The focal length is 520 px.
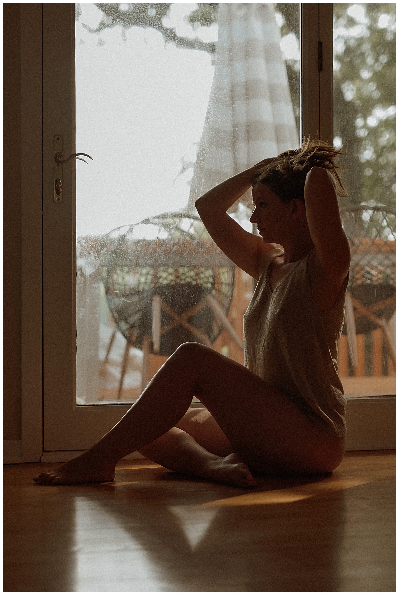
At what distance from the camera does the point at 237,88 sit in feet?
6.91

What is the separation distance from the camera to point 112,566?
91cm

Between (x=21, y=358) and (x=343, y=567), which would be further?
(x=21, y=358)

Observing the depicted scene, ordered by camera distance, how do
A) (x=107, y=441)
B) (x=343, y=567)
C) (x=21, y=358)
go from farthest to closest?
(x=21, y=358)
(x=107, y=441)
(x=343, y=567)

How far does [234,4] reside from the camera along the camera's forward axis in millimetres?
2086

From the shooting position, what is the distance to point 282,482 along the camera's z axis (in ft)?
5.02

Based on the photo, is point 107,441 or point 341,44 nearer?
point 107,441

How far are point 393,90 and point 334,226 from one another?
112cm

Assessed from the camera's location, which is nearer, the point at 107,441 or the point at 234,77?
the point at 107,441

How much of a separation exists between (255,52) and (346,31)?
41cm

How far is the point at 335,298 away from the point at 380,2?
1455 mm

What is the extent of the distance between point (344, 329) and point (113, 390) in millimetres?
984

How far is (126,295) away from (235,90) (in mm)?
935

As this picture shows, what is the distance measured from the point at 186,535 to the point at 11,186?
4.75 ft

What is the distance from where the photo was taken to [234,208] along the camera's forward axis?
2135 mm

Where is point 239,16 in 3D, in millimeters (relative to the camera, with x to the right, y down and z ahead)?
(162, -1131, 2092)

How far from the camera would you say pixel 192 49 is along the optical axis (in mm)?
2074

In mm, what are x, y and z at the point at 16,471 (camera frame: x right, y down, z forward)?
(-630, 598, 1791)

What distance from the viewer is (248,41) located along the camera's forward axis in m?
2.10

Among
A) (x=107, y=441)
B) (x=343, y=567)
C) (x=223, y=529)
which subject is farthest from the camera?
(x=107, y=441)

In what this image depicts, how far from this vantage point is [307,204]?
151 cm

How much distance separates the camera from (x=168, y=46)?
6.77 feet

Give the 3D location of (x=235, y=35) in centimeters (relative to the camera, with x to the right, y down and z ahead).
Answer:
(15, -105, 209)
